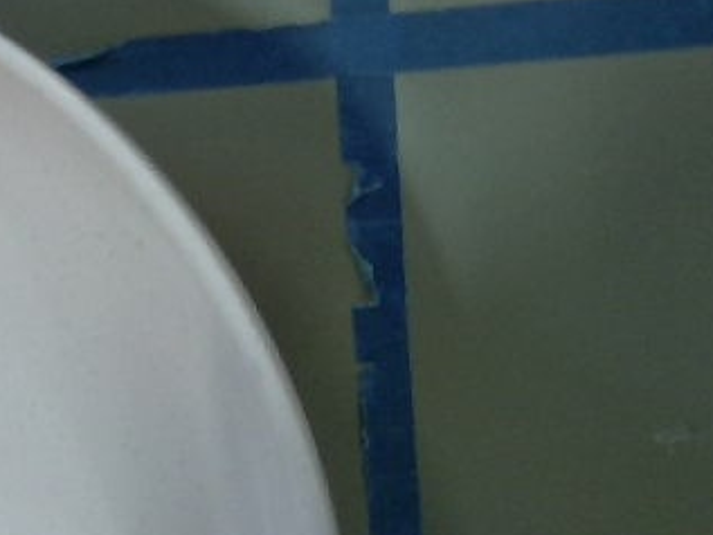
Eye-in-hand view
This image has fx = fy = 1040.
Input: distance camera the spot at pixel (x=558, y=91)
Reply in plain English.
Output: Approximately 17.8 centimeters.
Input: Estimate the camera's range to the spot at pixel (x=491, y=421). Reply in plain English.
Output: 19.5 centimeters, roughly.
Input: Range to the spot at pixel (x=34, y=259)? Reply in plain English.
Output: It's about 17.5 centimeters away.
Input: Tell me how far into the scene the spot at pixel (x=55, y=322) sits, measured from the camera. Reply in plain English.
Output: About 17.8 centimeters.
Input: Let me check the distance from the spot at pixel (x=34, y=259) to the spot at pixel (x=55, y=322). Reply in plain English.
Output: Somewhere around 1.2 centimeters.
